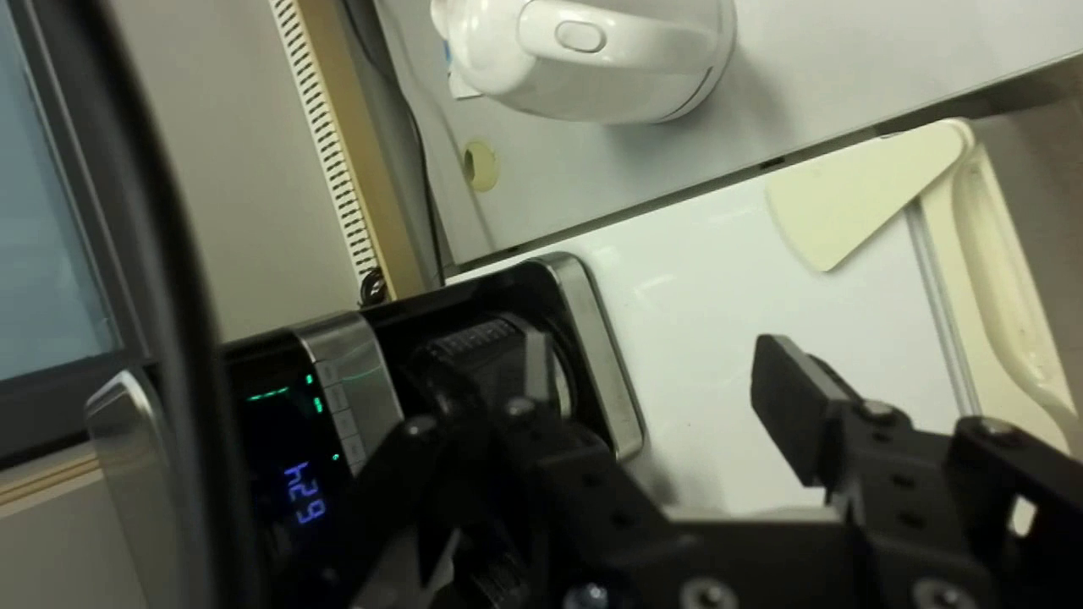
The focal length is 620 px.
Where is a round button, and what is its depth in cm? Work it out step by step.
Location: (580, 36)
Endpoints: (556, 33), (605, 40)
Size in the image = √((605 − 556)² + (40 − 33)²) = 49 px
Real size ≈ 3.1 cm
Depth = focal length × real size / size in the image = 620 × 3.1 / 49 = 39.2 cm
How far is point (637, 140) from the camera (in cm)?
59.1
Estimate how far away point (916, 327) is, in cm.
37.1
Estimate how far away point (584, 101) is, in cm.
46.1
